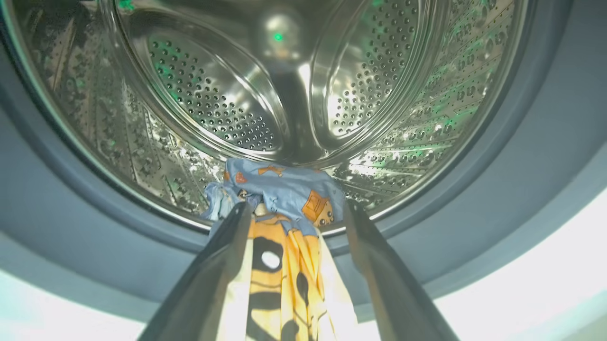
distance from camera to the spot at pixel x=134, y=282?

15.3cm

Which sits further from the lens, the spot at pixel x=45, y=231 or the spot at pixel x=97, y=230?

the spot at pixel x=97, y=230

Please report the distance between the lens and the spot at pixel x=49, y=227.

13.0cm

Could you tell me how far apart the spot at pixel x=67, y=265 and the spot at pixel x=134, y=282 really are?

3.9cm

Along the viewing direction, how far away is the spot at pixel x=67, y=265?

12.9cm

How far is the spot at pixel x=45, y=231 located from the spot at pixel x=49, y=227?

0.4cm

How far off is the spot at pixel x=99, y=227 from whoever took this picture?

16.1cm

